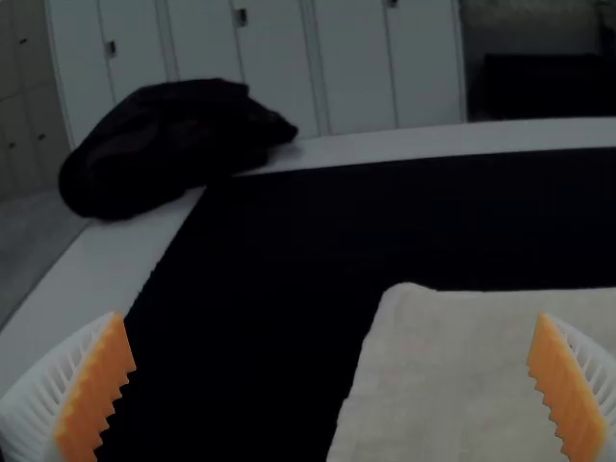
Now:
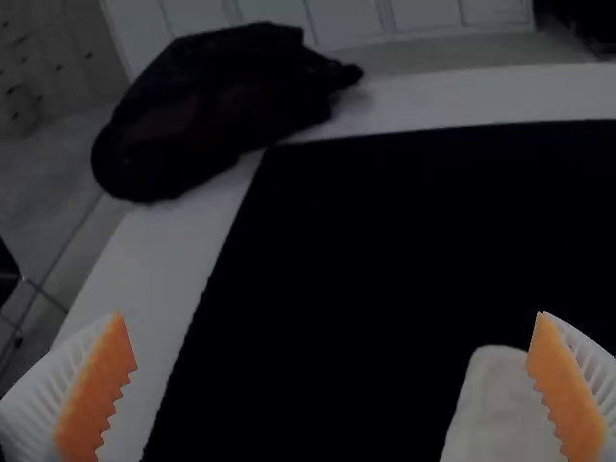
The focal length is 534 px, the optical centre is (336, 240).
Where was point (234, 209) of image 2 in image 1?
[180, 222]
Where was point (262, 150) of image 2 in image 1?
[205, 186]
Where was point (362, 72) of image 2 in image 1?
[296, 130]
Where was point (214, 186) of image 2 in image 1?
[163, 208]
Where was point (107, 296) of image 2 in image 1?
[65, 280]
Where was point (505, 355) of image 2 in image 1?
[414, 288]
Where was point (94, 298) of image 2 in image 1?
[53, 282]
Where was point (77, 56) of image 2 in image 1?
[30, 136]
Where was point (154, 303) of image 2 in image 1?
[107, 282]
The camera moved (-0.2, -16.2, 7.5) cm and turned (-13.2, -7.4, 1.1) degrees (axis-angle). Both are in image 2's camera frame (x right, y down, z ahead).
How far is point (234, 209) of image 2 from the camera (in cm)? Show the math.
Match in image 1: (180, 222)
Lens distortion: small
Without the rotation = (180, 222) rotated by (13.2, 7.4, -1.1) degrees = (247, 100)
Disparity in y = 100 − 209 = -109 px
Pixels from centre = 100 − 240 = -140 px
Depth = (focal length × move down − pixels from centre × move ahead) ÷ disparity = (534 × (-16.2) − (-140) × 7.5) ÷ (-109) = (-8650.8 − (-1050)) ÷ (-109) = -7600.8 ÷ (-109) = 69.7 cm
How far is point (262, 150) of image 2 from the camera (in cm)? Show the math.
Match in image 1: (205, 186)
Lens distortion: small
Without the rotation = (205, 186) rotated by (13.2, 7.4, -1.1) degrees = (270, 61)
Disparity in y = 61 − 150 = -89 px
Pixels from centre = 61 − 240 = -179 px
Depth = (focal length × move down − pixels from centre × move ahead) ÷ disparity = (534 × (-16.2) − (-179) × 7.5) ÷ (-89) = (-8650.8 − (-1342.5)) ÷ (-89) = -7308.3 ÷ (-89) = 82.1 cm
